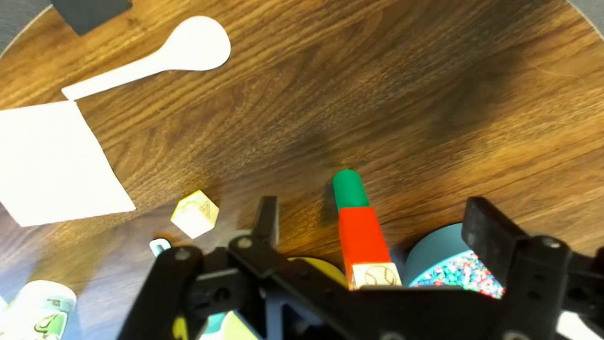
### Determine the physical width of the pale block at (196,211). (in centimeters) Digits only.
4.2

